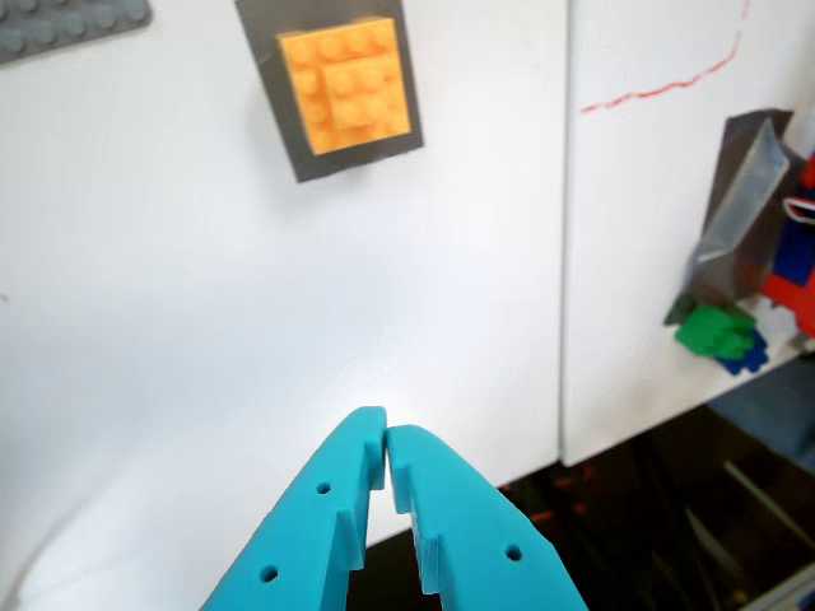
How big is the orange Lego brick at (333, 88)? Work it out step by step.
Actual size ≈ 3.0 cm
Edge pixels: (296, 95), (401, 77)
Size in the image = sqrt((401 - 296)^2 + (95 - 77)^2) = 107 px
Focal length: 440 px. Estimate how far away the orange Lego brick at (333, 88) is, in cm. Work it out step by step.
Distance = focal length * actual size / size in the image = 440 * 3.0 / 107 = 12.3 cm
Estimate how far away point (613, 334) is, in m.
0.252
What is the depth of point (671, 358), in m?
0.283
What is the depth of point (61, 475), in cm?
18.3
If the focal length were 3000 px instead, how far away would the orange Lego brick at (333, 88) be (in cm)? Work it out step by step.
Distance = focal length * actual size / size in the image = 3000 * 3.0 / 107 = 84.1 cm
